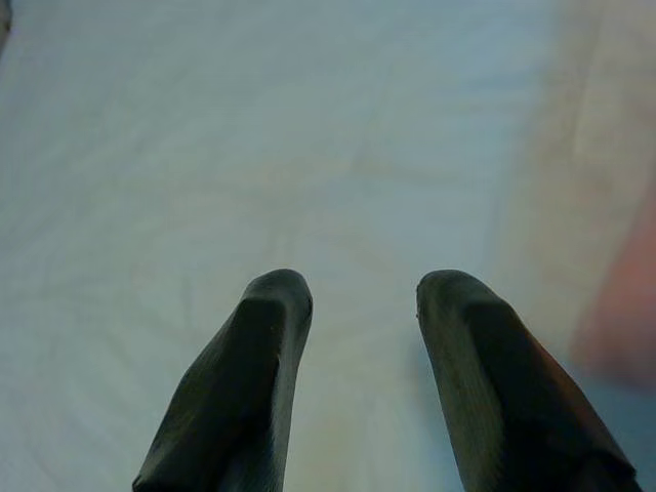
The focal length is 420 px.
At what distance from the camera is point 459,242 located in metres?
0.18

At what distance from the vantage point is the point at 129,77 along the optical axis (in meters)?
0.42

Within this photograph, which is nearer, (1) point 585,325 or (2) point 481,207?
(1) point 585,325

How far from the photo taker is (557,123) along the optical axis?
0.598ft

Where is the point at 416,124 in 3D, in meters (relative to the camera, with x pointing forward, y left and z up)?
(0.221, -0.045, 0.065)

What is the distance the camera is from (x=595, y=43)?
189mm

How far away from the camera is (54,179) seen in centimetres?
40.1

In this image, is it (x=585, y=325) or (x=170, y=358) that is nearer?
(x=585, y=325)

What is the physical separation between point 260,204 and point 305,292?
0.16 m

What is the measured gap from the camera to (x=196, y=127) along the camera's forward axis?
0.32 m

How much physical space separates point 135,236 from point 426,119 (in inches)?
8.36

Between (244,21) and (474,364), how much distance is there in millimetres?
375

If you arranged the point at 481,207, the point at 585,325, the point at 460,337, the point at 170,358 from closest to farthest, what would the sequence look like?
1. the point at 460,337
2. the point at 585,325
3. the point at 481,207
4. the point at 170,358

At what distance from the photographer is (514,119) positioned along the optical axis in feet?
0.64

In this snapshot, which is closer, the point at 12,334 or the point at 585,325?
the point at 585,325

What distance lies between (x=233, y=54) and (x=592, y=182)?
289 mm

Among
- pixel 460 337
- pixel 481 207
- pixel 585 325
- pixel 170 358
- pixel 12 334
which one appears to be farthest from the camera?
pixel 12 334

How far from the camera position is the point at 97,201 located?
341 millimetres

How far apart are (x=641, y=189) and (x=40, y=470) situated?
33.6 centimetres

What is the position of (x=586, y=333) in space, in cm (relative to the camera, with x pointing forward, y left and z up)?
(14.4, -8.9, -3.0)

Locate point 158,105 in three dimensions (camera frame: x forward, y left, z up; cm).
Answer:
(36.4, 15.3, 12.5)

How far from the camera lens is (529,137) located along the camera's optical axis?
0.19 metres

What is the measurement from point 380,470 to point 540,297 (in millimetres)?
89
